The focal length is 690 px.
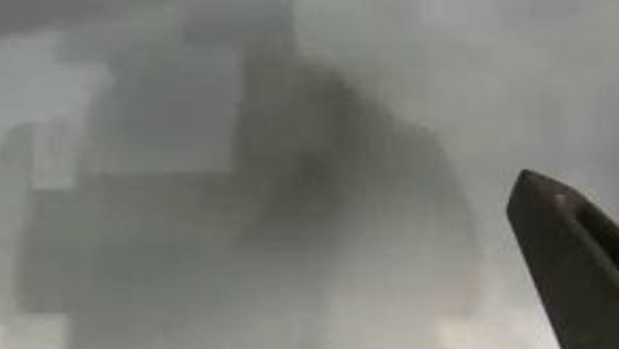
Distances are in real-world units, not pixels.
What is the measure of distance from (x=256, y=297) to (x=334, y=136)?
4.9 centimetres

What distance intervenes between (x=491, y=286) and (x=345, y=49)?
7.6 cm

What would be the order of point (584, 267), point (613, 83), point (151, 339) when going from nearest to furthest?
point (584, 267), point (151, 339), point (613, 83)

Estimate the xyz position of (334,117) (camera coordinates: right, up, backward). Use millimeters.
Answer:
(6, 15, -195)

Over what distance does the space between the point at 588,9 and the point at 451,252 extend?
8.2 centimetres

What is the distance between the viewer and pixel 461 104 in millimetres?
203

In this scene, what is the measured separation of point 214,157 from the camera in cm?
18.7

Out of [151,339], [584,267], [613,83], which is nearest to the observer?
[584,267]

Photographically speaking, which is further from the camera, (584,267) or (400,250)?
(400,250)

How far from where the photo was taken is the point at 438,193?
0.643 feet

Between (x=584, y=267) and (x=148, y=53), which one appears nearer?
(x=584, y=267)

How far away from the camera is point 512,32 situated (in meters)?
0.210

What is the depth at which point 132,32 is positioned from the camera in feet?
0.624

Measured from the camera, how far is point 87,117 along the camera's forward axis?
18.3 cm

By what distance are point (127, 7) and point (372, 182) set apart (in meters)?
0.084

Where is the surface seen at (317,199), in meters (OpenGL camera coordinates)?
(0.002, -0.007, -0.190)

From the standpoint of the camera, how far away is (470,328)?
0.622ft

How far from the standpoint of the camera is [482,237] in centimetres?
19.6

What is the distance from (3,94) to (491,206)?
0.137m

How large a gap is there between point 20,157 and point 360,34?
0.329ft

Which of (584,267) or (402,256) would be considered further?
(402,256)

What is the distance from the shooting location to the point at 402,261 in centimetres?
19.0

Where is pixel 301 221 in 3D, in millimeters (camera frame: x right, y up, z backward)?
(-3, -13, -188)
